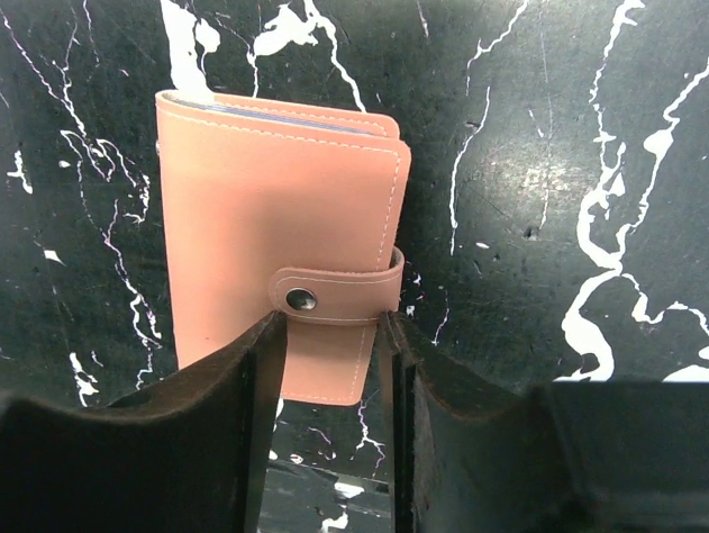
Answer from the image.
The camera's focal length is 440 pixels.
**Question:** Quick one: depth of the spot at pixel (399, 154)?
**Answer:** The depth is 12.0 cm.

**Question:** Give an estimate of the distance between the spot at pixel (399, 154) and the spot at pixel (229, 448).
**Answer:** My estimate is 8.3 cm.

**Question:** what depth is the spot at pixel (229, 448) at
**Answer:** The depth is 7.7 cm.

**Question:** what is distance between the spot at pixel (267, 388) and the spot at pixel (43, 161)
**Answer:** Looks like 12.3 cm.

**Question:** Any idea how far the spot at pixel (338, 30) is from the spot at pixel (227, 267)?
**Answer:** The distance is about 7.8 cm.

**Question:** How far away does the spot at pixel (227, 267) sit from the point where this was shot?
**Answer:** It's 14.1 cm away.

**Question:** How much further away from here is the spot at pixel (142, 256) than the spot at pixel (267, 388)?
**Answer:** My estimate is 6.0 cm.

